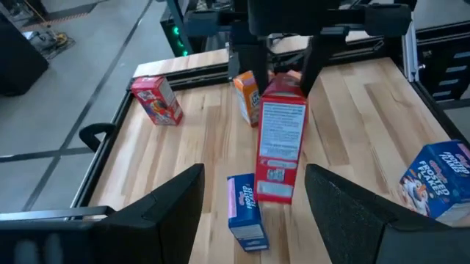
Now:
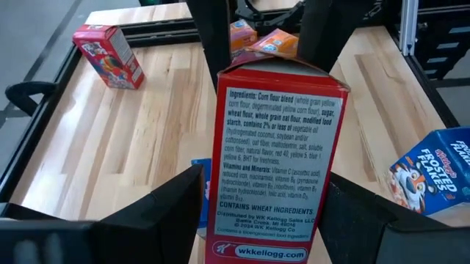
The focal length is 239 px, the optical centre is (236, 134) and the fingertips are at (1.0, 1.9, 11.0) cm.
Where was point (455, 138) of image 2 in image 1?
[442, 150]
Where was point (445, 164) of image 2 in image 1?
[438, 172]
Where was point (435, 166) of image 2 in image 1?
[431, 174]
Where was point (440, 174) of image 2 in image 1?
[436, 181]
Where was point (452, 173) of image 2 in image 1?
[443, 179]
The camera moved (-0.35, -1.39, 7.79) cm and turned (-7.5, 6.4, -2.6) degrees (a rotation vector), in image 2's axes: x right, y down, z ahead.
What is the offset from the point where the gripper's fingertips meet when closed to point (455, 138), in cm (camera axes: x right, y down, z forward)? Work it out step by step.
In image 1: (442, 150)
Lens distortion: small
With the camera's turn undone = (442, 150) rotated by (7.5, -6.4, 2.6) degrees = (399, 127)
Disparity in x = 399 - 455 = -56 px
Pixels from centre = 399 - 236 = 163 px
Depth = (focal length * move right - pixels from centre * move ahead) / disparity = (239 * (-0.35) - 163 * 7.79) / (-56) = (-83.65 - 1269.77) / (-56) = -1353.42 / (-56) = 24.2 cm
Right of the camera ~ 22.5 cm
Down from the camera ~ 0.4 cm
Offset = (right, down, depth) - fingertips = (22.5, 0.4, 24.2) - (1.0, 1.9, 11.0) = (21.5, -1.5, 13.2) cm
Between the fingers? no
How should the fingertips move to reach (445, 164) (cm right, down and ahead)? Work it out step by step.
In image 1: (438, 172)
Lens distortion: small
With the camera's turn undone = (438, 172) rotated by (7.5, -6.4, 2.6) degrees = (393, 146)
Disparity in x = 393 - 445 = -52 px
Pixels from centre = 393 - 236 = 157 px
Depth = (focal length * move right - pixels from centre * move ahead) / disparity = (239 * (-0.35) - 157 * 7.79) / (-52) = (-83.65 - 1223.03) / (-52) = -1306.68 / (-52) = 25.1 cm
Right of the camera ~ 22.3 cm
Down from the camera ~ 3.3 cm
Offset = (right, down, depth) - fingertips = (22.3, 3.3, 25.1) - (1.0, 1.9, 11.0) = (21.3, 1.4, 14.1) cm
Between the fingers? no
